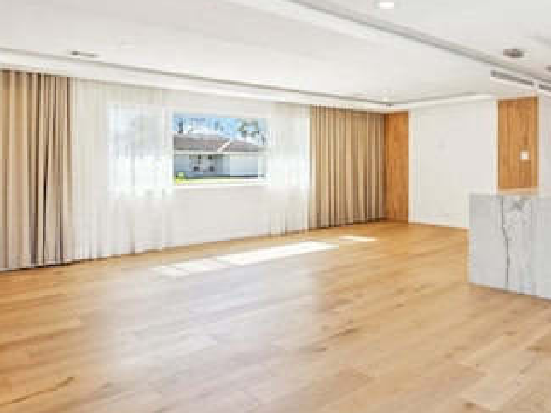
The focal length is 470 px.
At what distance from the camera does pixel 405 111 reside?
28.5 ft

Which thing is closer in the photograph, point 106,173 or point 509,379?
point 509,379

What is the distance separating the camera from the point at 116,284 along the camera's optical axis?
494cm

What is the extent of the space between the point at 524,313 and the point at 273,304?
1.95 m

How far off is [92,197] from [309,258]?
9.01 feet

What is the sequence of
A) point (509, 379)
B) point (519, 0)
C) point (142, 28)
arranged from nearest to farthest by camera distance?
1. point (509, 379)
2. point (519, 0)
3. point (142, 28)

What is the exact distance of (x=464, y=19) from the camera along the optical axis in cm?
338

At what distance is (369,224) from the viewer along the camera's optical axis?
8.68m

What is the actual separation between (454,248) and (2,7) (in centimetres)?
524

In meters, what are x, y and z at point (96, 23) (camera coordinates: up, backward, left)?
(1.44, -3.88, 1.34)

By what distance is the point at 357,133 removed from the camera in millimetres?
8764

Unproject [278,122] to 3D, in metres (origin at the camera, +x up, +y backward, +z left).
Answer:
(1.41, -7.79, -0.11)

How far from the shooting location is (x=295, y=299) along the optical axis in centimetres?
405

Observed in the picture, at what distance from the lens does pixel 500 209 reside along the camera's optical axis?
12.8 ft

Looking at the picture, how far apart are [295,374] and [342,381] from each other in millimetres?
266

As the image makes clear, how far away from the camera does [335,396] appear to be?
238cm

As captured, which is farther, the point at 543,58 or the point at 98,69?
the point at 98,69

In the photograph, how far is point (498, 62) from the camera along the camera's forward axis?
4854 millimetres

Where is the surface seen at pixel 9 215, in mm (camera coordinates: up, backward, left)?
(-60, -5762, 2765)

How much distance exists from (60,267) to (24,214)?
0.69m

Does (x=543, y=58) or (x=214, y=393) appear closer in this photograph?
(x=214, y=393)

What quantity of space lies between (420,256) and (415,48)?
8.53ft

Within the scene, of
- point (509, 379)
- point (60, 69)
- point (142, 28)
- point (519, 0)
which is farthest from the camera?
point (60, 69)
